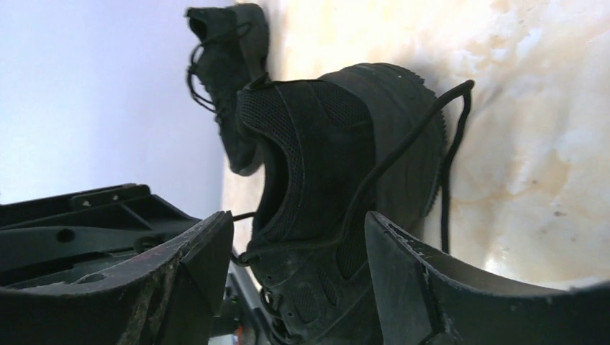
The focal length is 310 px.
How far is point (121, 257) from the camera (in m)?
0.178
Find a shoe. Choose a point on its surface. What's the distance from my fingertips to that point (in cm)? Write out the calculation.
Where the fingertips would meet: pixel (296, 217), depth ≈ 14.9 cm
Shoe: pixel (326, 123), depth ≈ 16.4 cm
Ahead = object depth − fingertip depth = 16.4 − 14.9 = 1.5 cm
Right of the fingertips ≈ 1.5 cm
Down from the fingertips ≈ -4.7 cm
Straight-line distance = √(ahead² + right² + down²) = √(1.5² + 1.5² + (-4.7)²) = 5.2 cm
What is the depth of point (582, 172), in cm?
12.9
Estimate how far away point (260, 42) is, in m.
0.468
